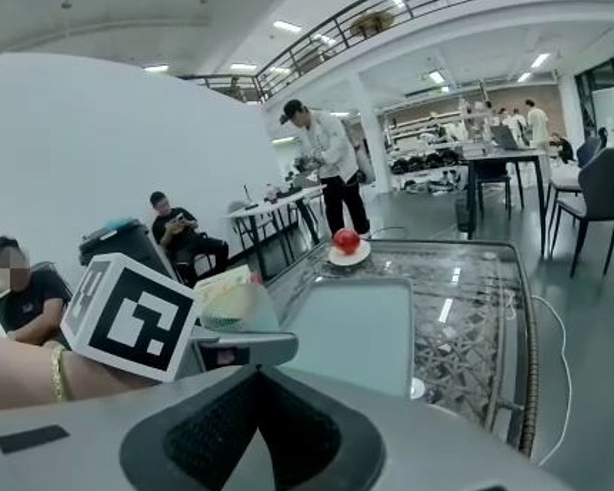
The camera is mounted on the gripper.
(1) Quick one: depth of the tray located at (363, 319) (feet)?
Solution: 1.3 feet or so.
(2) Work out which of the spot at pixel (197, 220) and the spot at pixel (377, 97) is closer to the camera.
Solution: That's the spot at pixel (197, 220).
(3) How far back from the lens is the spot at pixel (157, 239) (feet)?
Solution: Somewhere near 6.3 feet.
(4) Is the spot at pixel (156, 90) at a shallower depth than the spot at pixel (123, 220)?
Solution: No.
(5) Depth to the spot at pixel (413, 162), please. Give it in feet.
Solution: Estimated at 12.4 feet.
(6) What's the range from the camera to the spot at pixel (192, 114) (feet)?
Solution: Roughly 7.6 feet from the viewpoint.
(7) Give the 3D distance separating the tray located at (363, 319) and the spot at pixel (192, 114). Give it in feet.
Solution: Roughly 10.0 feet in a straight line.
